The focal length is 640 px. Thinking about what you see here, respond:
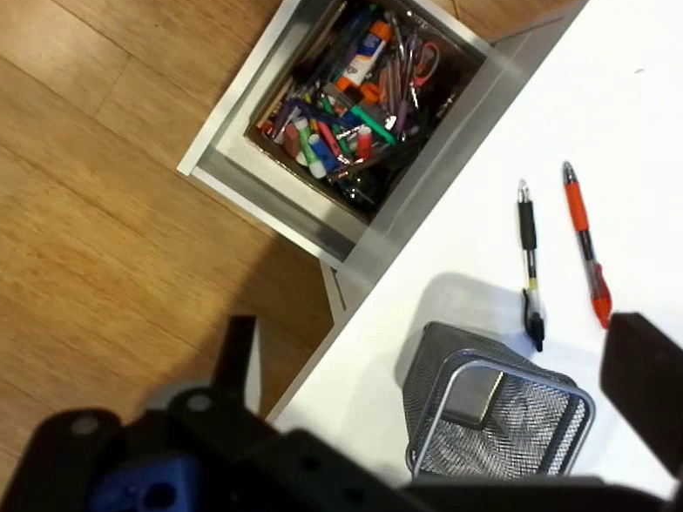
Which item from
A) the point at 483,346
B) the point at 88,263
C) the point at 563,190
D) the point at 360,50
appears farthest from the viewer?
the point at 88,263

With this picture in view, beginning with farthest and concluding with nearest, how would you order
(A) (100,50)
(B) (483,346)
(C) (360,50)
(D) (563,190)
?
(A) (100,50), (C) (360,50), (D) (563,190), (B) (483,346)

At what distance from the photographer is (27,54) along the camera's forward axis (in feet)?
3.76

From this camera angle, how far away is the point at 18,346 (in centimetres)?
125.8

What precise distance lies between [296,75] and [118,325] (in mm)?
713

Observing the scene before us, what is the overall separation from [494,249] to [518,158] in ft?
0.24

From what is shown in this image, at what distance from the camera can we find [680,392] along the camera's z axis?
0.428ft

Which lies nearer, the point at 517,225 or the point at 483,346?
the point at 483,346

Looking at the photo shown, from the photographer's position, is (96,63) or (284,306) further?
(284,306)

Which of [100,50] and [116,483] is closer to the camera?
[116,483]

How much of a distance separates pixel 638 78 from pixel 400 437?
339mm

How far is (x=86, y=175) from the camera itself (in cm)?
119.8

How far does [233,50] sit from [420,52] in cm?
49.1

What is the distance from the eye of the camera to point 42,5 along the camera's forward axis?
1133 millimetres

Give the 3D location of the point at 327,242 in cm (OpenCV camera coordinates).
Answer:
(-1.9, -1.7, 80.9)

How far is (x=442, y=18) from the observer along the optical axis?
2.476 feet

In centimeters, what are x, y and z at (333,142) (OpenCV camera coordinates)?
(-1.1, -14.3, 81.1)

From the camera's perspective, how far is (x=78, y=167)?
1.19 m

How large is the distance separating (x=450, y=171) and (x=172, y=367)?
0.93 metres

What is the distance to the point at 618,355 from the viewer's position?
0.512 feet

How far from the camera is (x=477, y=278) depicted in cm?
51.8

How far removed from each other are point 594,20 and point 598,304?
217mm

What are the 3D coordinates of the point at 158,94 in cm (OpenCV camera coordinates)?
(-34.0, -30.0, 118.0)
